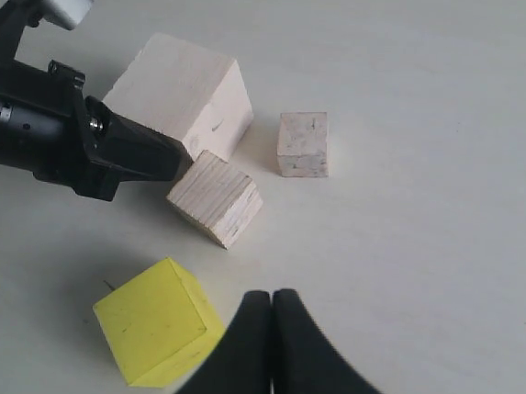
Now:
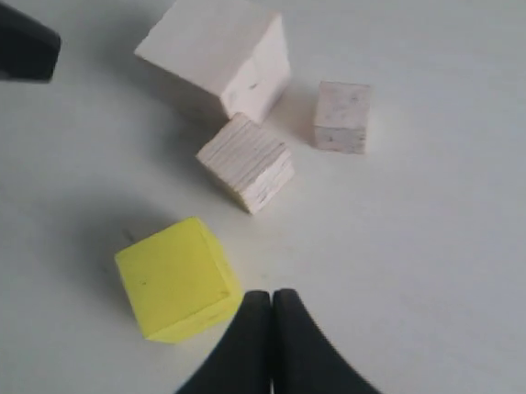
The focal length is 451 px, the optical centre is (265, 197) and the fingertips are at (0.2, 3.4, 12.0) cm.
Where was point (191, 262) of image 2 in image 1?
[168, 303]
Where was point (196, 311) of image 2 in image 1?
[177, 351]
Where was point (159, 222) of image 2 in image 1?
[137, 268]
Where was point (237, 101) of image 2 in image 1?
[199, 144]
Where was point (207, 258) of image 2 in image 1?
[182, 297]
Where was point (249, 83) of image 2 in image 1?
[210, 125]
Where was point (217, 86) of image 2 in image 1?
[178, 133]
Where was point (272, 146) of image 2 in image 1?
[238, 180]
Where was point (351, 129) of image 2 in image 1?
[312, 155]
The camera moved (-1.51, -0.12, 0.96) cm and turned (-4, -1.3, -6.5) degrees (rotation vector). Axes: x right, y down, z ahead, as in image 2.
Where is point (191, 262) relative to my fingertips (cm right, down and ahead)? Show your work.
In image 1: (168, 303)
Lens distortion: small
Corrected for the turn = (168, 303) rotated by (4, 1.3, 6.5) degrees = (170, 259)
Parallax in x = 170 - 191 = -21 px
Pixels from centre = 170 - 265 = -95 px
Depth = (focal length * move right - pixels from centre * move ahead) / parallax = (451 * (-1.51) - (-95) * 0.96) / (-21) = (-681.01 - (-91.2)) / (-21) = -589.81 / (-21) = 28.1 cm
Right of the camera = (x - centre x) * depth / focal length = (191 - 265) * 28.1 / 451 = -4.6 cm
Down from the camera = (y - centre y) * depth / focal length = (262 - 197) * 28.1 / 451 = 4.0 cm
From the fingertips = (right, down, depth) - fingertips = (-4.6, 4.0, 28.1) - (0.2, 3.4, 12.0) = (-4.8, 0.6, 16.1) cm
If I closed now, would that point be between the fingertips? no
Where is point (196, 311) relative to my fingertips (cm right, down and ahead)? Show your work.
In image 1: (177, 351)
Lens distortion: small
Corrected for the turn = (177, 351) rotated by (4, 1.3, 6.5) degrees = (175, 306)
Parallax in x = 175 - 196 = -21 px
Pixels from centre = 175 - 265 = -90 px
Depth = (focal length * move right - pixels from centre * move ahead) / parallax = (451 * (-1.51) - (-90) * 0.96) / (-21) = (-681.01 - (-86.4)) / (-21) = -594.61 / (-21) = 28.3 cm
Right of the camera = (x - centre x) * depth / focal length = (196 - 265) * 28.3 / 451 = -4.3 cm
Down from the camera = (y - centre y) * depth / focal length = (311 - 197) * 28.3 / 451 = 7.2 cm
From the fingertips = (right, down, depth) - fingertips = (-4.3, 7.2, 28.3) - (0.2, 3.4, 12.0) = (-4.5, 3.8, 16.3) cm
If I closed now, would that point be between the fingertips? no
